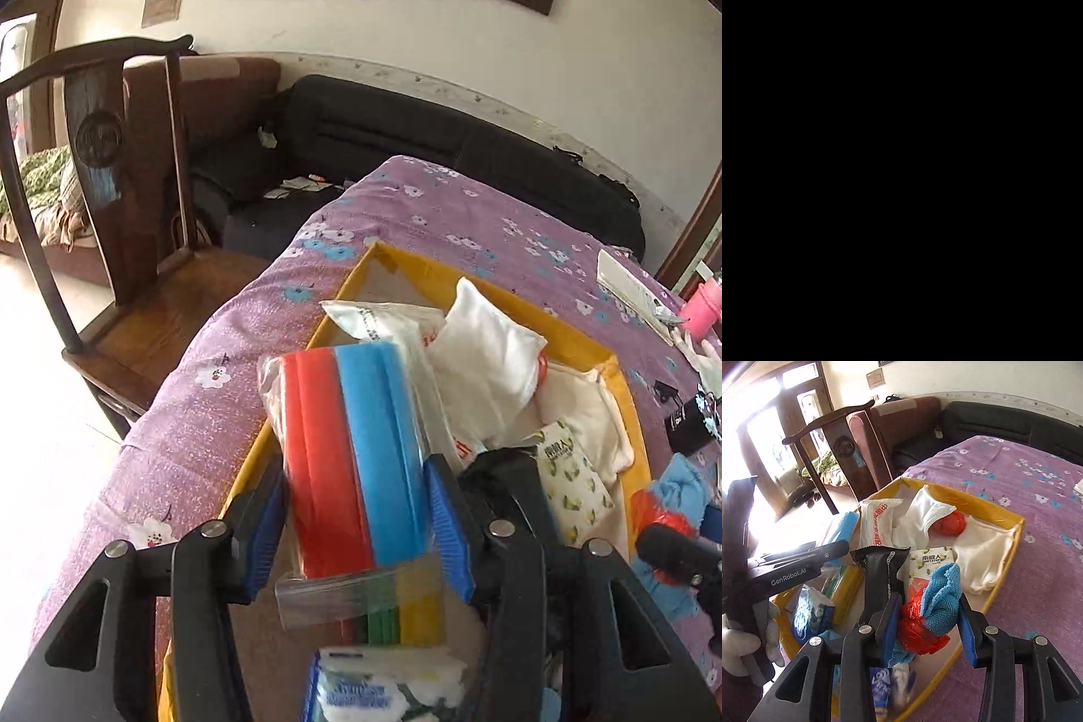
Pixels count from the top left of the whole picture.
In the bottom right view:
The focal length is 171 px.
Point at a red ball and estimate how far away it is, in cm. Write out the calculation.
Position in the image: (948, 523)
Opposite edges: (942, 517), (954, 537)
Size in pixels = sqrt((954 - 942)**2 + (537 - 517)**2) = 23 px
Physical size ~ 3.2 cm
Depth = focal length * physical size / size in pixels = 171 * 3.2 / 23 = 23.8 cm
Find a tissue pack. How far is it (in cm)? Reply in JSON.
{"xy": [932, 558], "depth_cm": 19.7}
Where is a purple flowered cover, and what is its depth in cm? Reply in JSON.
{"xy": [1054, 533], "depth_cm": 22.4}
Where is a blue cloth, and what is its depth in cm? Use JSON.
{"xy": [942, 596], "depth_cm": 9.8}
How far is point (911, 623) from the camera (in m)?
0.096
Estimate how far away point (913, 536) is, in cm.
22.5
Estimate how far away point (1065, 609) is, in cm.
15.6
